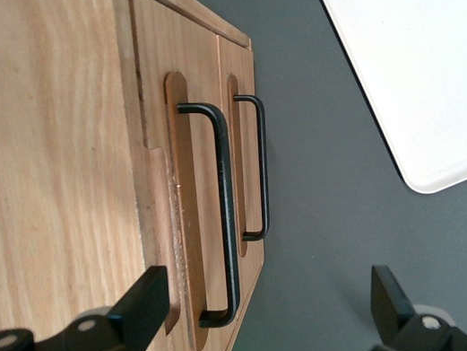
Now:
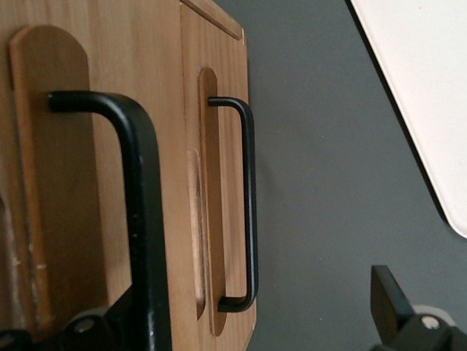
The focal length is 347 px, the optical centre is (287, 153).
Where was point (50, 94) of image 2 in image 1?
[178, 105]
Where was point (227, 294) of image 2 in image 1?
[247, 230]
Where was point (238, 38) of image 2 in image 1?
[247, 46]
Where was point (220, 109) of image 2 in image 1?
[240, 102]
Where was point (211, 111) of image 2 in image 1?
[235, 104]
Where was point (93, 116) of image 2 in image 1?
[189, 113]
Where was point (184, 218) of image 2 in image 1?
hidden
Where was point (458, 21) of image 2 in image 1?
[410, 32]
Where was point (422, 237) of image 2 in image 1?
[386, 192]
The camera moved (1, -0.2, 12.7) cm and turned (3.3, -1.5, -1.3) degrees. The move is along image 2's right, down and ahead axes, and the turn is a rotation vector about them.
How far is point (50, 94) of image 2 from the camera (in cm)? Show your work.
In image 1: (178, 105)
Lens distortion: small
Without the rotation = (178, 105) rotated by (-3.3, 1.5, 1.3) degrees = (189, 123)
Parallax in x = 189 - 50 = 139 px
Pixels from centre = 189 - 287 = -98 px
Depth = (focal length × move right - pixels from centre × move ahead) / parallax = (347 × 1 - (-98) × 12.7) / 139 = (347 - (-1244.6)) / 139 = 1591.6 / 139 = 11.5 cm
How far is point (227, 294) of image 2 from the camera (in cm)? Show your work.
In image 1: (247, 230)
Lens distortion: small
Without the rotation = (247, 230) rotated by (-3.3, 1.5, 1.3) degrees = (254, 250)
Parallax in y = 250 - 294 = -44 px
Pixels from centre = 250 - 153 = 97 px
Depth = (focal length × move down - pixels from centre × move ahead) / parallax = (347 × (-0.2) - 97 × 12.7) / (-44) = (-69.4 - 1231.9) / (-44) = -1301.3 / (-44) = 29.6 cm
